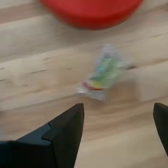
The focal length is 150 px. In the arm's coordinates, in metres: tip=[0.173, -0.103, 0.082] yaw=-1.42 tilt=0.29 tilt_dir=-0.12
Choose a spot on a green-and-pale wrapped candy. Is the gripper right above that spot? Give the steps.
Green-and-pale wrapped candy: at (102, 73)
Spot straight below the gripper: (108, 92)
Error right in the image ~ -0.008 m
Error up in the image ~ 0.023 m
Image right, in the arm's axes = (cos(yaw), sin(yaw)) = (cos(-1.42), sin(-1.42)) = (0.150, -0.989)
Image up, in the arm's axes = (-sin(yaw), cos(yaw)) = (0.989, 0.150)
Move = error right * image right + error up * image up = -0.008 * (0.150, -0.989) + 0.023 * (0.989, 0.150) = (0.022, 0.011) m
Target = tip + move = (0.173, -0.103) + (0.022, 0.011) = (0.195, -0.092) m
Length of the move = sqrt(0.022**2 + 0.011**2) = 0.025 m
Lined up (within 0.02 m)? 0.025 >= 0.02, so no
